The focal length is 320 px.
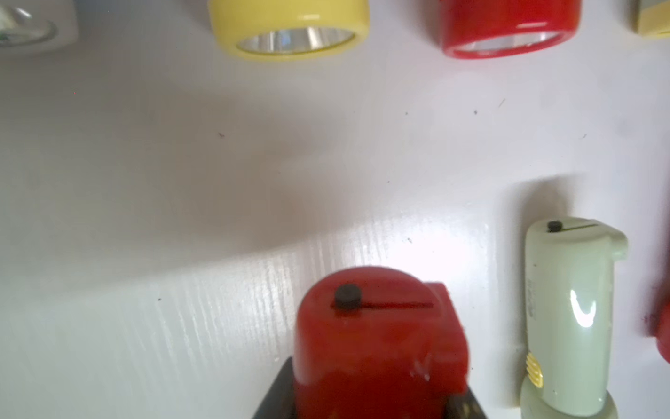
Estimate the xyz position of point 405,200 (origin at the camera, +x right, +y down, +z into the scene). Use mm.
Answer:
(32, -4, 139)

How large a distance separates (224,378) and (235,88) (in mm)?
117

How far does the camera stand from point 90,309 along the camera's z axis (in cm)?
13.3

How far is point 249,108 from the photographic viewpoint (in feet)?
0.395

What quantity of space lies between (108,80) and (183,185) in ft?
0.129

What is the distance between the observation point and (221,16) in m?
0.085

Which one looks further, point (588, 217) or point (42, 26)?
point (588, 217)

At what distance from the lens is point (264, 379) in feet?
0.504

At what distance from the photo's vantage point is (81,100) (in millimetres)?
113

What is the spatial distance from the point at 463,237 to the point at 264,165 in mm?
98

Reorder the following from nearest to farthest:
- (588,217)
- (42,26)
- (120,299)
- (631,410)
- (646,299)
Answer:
(42,26) → (120,299) → (588,217) → (646,299) → (631,410)

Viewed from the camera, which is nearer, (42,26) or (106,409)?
(42,26)

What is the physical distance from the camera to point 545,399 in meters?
0.156

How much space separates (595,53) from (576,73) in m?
0.013

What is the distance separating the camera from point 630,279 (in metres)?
0.175

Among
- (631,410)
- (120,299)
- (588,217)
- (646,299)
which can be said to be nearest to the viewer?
(120,299)

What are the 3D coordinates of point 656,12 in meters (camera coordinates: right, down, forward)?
(0.136, -0.078, 0.115)

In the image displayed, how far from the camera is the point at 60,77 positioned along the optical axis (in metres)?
0.111

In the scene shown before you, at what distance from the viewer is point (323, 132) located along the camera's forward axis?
0.126m

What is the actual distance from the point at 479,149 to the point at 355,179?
5.9cm

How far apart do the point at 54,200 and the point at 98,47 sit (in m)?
0.051

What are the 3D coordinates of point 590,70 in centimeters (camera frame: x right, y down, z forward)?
(12.2, -6.2, 13.4)

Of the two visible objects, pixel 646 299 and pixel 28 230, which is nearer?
pixel 28 230
